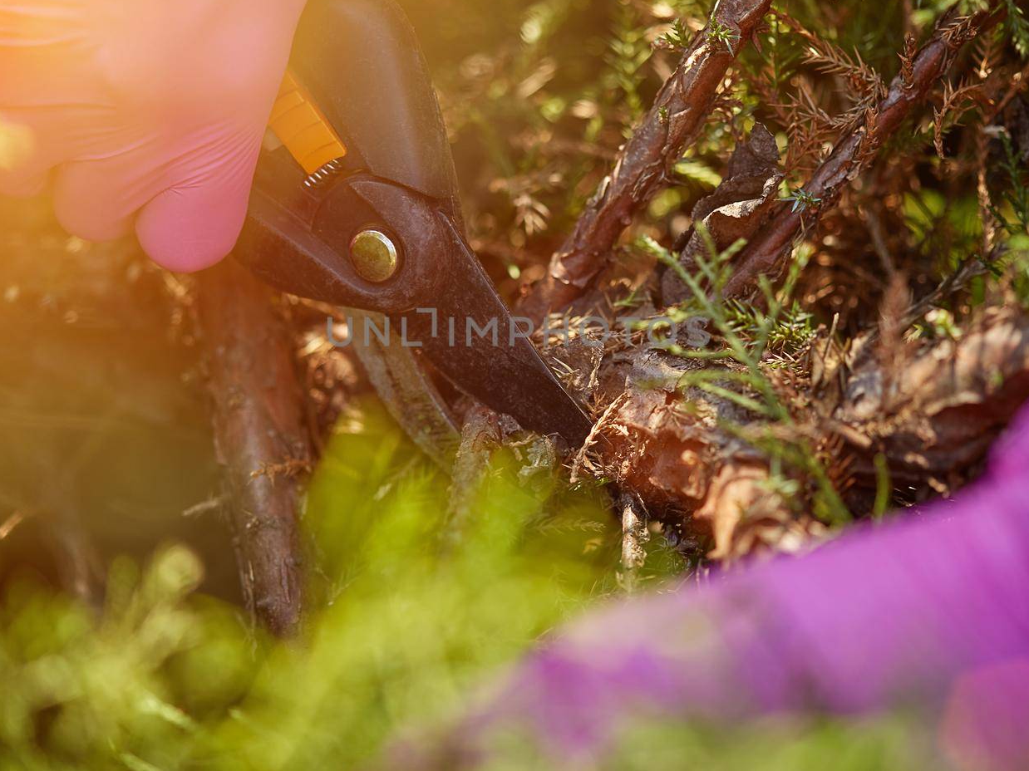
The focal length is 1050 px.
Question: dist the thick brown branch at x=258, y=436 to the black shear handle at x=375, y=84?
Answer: ~103 millimetres

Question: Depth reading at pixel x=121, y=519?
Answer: ~331 millimetres

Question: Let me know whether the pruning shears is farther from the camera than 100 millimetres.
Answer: yes

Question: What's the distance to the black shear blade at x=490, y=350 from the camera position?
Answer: ~252 millimetres

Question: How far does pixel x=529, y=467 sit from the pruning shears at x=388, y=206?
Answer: ~69 millimetres

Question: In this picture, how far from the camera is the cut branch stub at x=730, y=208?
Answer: ~245 millimetres

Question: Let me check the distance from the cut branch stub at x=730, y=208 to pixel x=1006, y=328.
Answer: ~70 millimetres

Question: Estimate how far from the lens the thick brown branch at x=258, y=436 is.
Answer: ~285 millimetres

